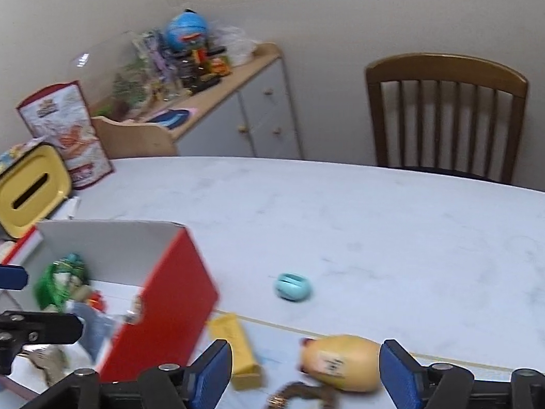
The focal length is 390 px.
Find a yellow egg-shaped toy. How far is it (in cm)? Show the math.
Position in the image: (344, 363)
Edges: (339, 390), (341, 335)
Size in the image = √((341 - 339)² + (390 - 335)²) = 55 px
True size ≈ 4.7 cm
Distance = focal length × true size / size in the image = 390 × 4.7 / 55 = 33.3 cm
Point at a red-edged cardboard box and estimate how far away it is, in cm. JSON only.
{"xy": [178, 293], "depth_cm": 36.2}
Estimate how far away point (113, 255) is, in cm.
44.3
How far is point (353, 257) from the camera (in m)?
0.455
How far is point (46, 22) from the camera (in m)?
0.663
